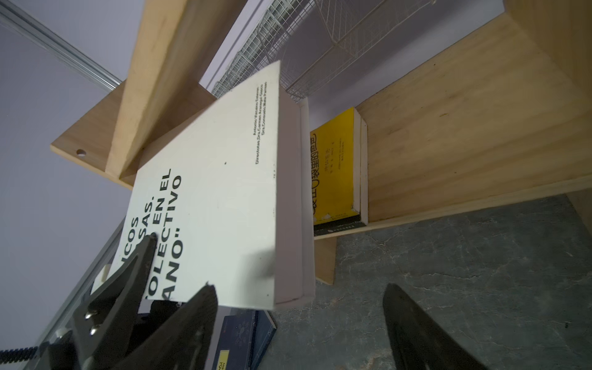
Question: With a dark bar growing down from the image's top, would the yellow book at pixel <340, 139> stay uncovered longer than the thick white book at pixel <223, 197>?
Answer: No

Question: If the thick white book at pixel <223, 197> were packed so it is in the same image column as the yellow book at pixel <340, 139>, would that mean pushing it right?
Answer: Yes

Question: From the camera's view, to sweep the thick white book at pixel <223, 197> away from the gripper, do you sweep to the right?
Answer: No

